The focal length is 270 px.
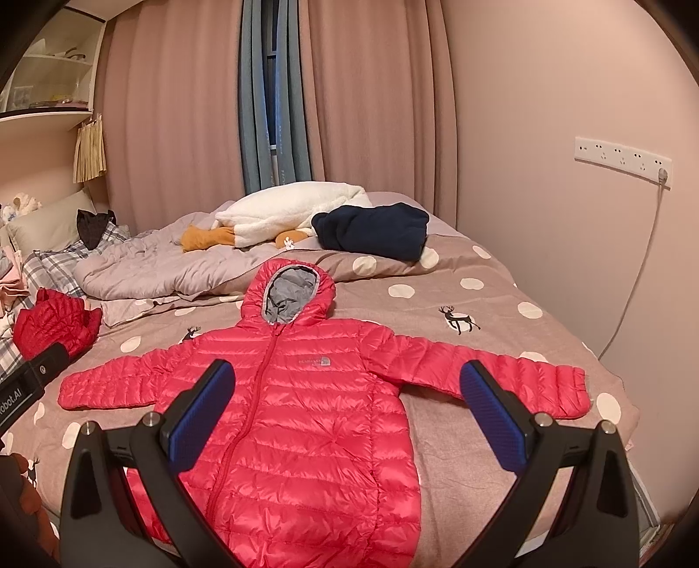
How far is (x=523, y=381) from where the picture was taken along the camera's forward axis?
12.48 inches

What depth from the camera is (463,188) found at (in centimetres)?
141.6

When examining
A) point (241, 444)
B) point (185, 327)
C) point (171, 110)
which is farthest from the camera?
point (171, 110)

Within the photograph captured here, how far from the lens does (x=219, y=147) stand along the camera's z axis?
117.5 centimetres

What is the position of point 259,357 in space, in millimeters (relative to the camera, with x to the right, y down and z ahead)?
(-155, 122, 431)

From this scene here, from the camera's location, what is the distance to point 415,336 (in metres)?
0.48

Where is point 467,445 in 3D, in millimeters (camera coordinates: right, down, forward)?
(151, 204, 278)

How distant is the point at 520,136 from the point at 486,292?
2.665 ft

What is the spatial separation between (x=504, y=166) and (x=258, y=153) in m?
1.22

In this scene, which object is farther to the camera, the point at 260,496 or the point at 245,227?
the point at 245,227

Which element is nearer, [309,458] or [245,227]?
[309,458]

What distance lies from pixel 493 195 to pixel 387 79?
32.76 inches

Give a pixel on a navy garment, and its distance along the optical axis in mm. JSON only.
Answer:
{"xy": [376, 232], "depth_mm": 702}

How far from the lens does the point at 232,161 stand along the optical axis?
1.21 meters

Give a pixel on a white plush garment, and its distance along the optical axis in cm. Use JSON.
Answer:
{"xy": [288, 210], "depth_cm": 80.4}

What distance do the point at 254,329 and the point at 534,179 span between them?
3.753 feet

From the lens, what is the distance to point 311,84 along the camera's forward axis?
1064 mm

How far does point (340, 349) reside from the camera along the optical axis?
0.43 metres

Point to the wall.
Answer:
(590, 240)

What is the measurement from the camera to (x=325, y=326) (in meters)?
0.49
